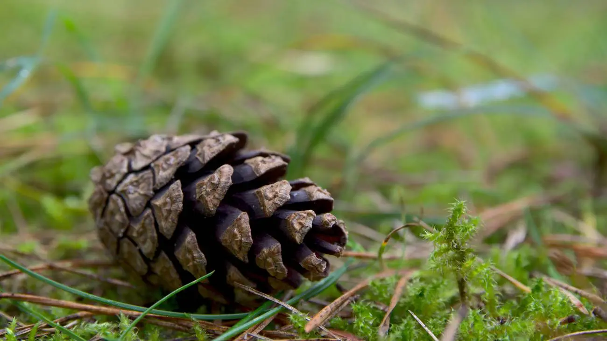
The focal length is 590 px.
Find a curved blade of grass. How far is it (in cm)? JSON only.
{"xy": [445, 118], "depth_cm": 15.5}
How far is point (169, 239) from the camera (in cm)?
10.7
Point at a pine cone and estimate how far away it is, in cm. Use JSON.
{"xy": [212, 217], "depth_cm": 10.6}
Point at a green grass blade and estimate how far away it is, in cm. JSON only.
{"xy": [333, 115], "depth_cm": 14.2}
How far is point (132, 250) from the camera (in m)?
0.110
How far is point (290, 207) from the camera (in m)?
0.105
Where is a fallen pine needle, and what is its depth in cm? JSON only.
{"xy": [284, 305], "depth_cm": 10.2}
